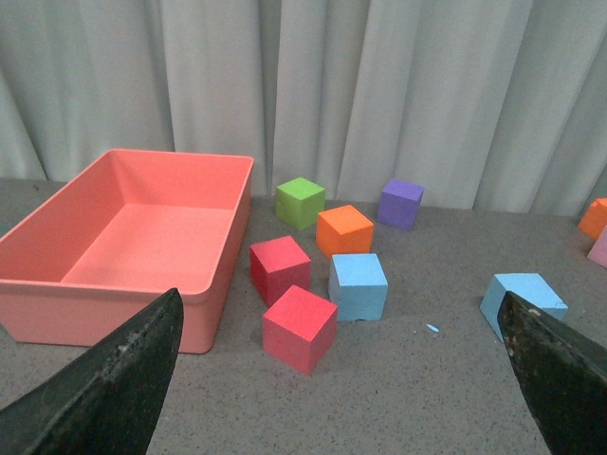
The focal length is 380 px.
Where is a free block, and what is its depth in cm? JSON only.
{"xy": [300, 322], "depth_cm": 39.1}
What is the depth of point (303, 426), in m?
0.360
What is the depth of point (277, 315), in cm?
39.8
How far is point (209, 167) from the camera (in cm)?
63.8
